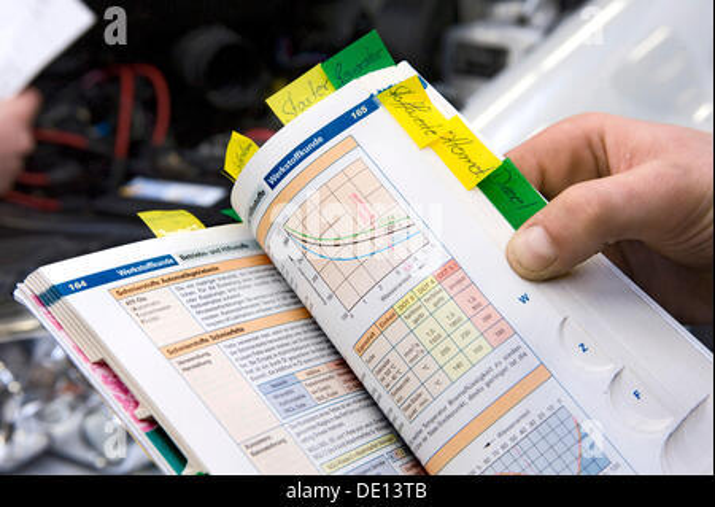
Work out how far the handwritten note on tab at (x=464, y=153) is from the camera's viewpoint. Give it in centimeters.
40.8
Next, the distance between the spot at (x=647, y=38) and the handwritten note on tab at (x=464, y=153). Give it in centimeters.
24.4
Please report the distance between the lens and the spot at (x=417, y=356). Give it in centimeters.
39.8
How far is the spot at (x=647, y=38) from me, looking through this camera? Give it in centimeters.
60.3
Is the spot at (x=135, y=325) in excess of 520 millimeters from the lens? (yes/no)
no
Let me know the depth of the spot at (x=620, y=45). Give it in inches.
23.7
